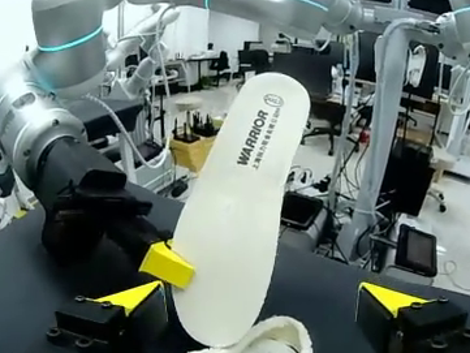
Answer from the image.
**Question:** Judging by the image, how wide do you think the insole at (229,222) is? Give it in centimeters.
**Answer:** 7.4 cm

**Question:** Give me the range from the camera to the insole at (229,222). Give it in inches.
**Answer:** 8.3 in

